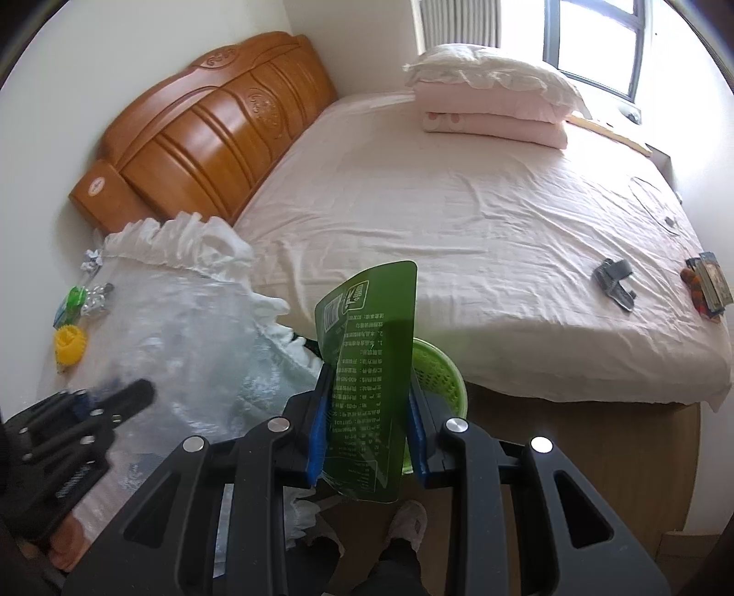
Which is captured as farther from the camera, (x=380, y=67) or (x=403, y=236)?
(x=380, y=67)

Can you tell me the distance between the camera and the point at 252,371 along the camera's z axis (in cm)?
41.9

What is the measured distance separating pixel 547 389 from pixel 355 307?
29.25 inches

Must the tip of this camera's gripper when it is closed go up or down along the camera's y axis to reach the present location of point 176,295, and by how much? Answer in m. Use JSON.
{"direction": "up", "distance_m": 0.045}

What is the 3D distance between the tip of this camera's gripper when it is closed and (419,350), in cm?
43.4

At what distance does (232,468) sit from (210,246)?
1.243 feet

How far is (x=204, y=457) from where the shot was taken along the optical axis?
0.190ft

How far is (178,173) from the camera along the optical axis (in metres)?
0.637

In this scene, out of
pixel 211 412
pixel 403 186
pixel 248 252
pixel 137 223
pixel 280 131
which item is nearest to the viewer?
pixel 211 412

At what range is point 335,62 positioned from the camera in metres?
1.217

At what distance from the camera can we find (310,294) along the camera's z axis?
2.223 feet

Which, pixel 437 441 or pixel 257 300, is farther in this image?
pixel 257 300

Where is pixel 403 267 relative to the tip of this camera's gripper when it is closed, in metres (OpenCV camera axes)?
(0.012, -0.049, -0.028)

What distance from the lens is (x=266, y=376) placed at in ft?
1.482

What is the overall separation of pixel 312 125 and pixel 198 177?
754mm

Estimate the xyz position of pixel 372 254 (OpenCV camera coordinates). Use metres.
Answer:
(0.015, -0.118, 0.705)

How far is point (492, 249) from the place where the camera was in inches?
25.75

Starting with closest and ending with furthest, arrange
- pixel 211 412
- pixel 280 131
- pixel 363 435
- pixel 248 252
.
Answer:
pixel 363 435, pixel 211 412, pixel 248 252, pixel 280 131

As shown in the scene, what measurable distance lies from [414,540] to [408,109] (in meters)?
1.813

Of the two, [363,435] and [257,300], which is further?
[257,300]

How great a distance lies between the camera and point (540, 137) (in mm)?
853

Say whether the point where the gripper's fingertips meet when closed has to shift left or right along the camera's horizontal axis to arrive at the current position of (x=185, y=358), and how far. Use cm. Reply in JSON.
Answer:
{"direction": "left", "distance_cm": 23.3}

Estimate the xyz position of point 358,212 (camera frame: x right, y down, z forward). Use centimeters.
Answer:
(-2.4, -26.0, 80.1)

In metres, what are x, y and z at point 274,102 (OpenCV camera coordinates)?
(-0.393, -0.850, 0.940)

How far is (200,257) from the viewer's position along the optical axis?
35.1 centimetres

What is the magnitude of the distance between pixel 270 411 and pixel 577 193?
109.9cm

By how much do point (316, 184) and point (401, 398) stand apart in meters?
0.950
